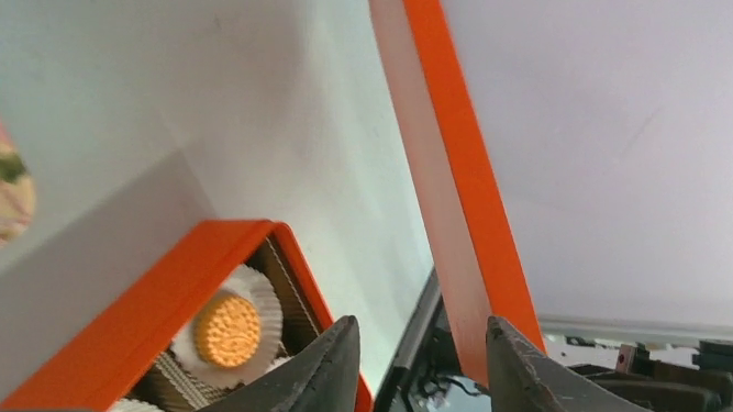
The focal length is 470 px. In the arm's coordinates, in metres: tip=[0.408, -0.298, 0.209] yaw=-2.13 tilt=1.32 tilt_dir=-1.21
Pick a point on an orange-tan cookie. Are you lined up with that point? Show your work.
Orange-tan cookie: at (228, 332)
Where the gripper would land if it went straight down: (51, 304)
Offset right in the picture ≈ 0.099 m
Offset up in the picture ≈ -0.026 m
Picture right, in the arm's axes = (cos(yaw), sin(yaw)) = (cos(-2.13), sin(-2.13)) = (-0.531, -0.848)
Picture up, in the arm's axes = (-sin(yaw), cos(yaw)) = (0.848, -0.531)
Move = offset right × picture right + offset up × picture up = 0.099 × (-0.531, -0.848) + (-0.026) × (0.848, -0.531) = (-0.075, -0.070) m
Target = tip + move = (0.408, -0.298) + (-0.075, -0.070) = (0.333, -0.368) m
Length of the move = √((-0.075)² + (-0.070)²) = 0.103 m
Lined up (within 0.02 m)? 0.103 ≥ 0.02, so no
